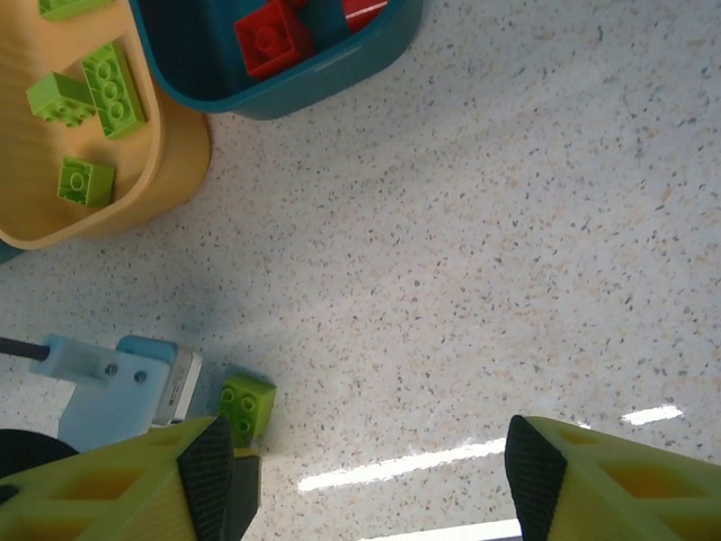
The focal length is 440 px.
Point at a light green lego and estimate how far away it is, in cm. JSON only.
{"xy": [108, 78], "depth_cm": 32.2}
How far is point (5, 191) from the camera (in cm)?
30.9
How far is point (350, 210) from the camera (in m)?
0.28
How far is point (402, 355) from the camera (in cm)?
27.9
